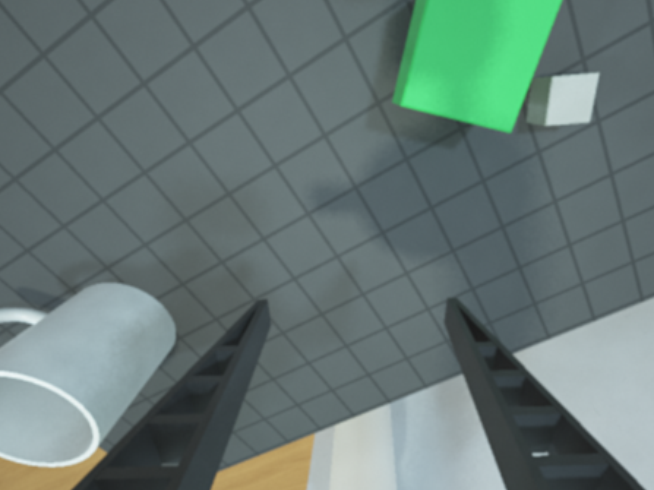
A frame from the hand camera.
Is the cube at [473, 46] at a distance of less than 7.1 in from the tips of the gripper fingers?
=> yep
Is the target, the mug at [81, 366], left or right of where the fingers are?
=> left
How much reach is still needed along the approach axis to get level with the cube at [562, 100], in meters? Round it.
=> 0.09 m
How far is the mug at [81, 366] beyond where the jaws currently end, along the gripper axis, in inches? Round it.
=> 2 in
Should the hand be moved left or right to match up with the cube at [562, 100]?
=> right
